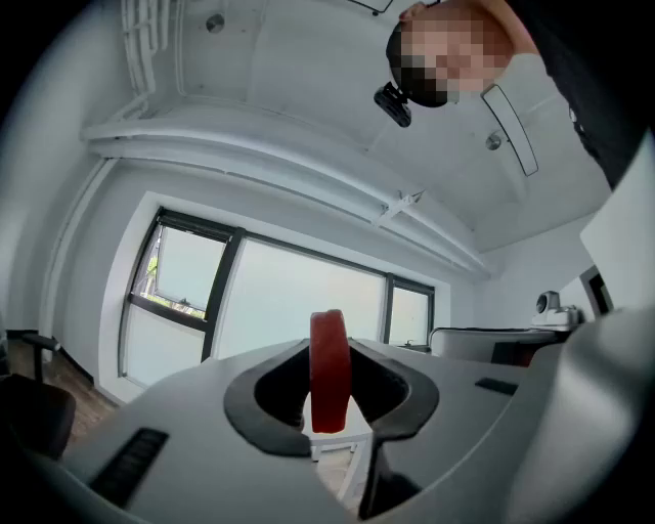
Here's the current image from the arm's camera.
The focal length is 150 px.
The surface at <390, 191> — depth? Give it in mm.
Close to 925 millimetres.
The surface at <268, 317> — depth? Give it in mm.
Close to 1261 millimetres.
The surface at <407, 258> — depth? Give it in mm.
Close to 1554 millimetres.
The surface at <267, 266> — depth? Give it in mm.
Close to 1366 millimetres.
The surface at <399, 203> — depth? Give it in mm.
Close to 945 millimetres.
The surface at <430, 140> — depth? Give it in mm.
Close to 1172 millimetres.
